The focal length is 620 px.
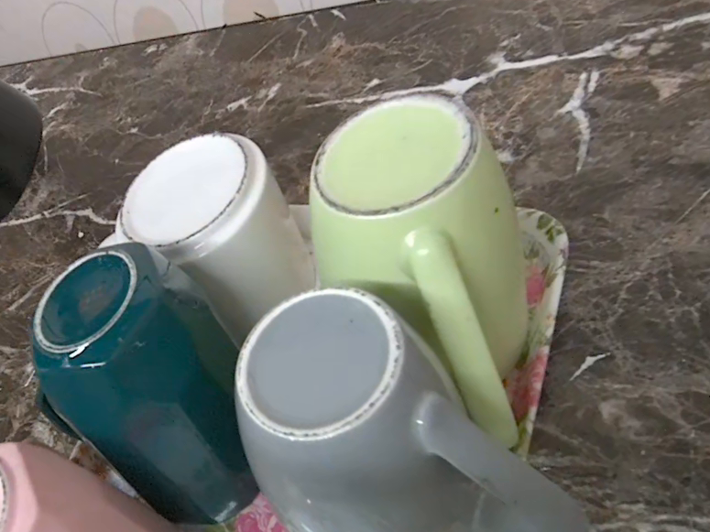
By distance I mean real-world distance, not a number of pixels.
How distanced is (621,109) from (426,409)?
24.4 cm

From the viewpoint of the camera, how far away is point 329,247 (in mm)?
234

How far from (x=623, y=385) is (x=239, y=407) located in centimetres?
16.6

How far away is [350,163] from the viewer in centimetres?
23.6

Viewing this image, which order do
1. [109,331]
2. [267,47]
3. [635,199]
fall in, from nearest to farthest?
[109,331] → [635,199] → [267,47]

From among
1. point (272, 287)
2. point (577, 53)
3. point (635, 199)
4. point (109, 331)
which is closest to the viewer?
point (109, 331)

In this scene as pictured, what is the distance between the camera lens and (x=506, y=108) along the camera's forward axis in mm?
393

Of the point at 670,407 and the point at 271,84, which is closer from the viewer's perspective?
the point at 670,407

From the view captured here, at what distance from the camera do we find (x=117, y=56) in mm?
587

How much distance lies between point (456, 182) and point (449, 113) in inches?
1.29

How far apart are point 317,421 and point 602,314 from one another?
16.9 cm

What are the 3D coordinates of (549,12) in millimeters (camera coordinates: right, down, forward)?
(108, -139, 434)

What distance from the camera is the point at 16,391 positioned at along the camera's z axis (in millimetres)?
359

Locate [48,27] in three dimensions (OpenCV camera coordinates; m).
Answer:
(-0.341, -0.249, 0.658)

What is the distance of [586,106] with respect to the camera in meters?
0.38

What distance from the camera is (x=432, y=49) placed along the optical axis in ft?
1.46

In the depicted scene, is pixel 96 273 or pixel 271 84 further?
pixel 271 84

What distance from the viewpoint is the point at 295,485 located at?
17.7 centimetres

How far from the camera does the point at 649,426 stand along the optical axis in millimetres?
265

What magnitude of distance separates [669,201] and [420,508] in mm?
205

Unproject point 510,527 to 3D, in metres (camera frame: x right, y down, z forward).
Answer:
(0.046, 0.076, 0.197)

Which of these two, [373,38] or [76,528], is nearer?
[76,528]

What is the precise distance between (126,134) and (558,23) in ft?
1.03
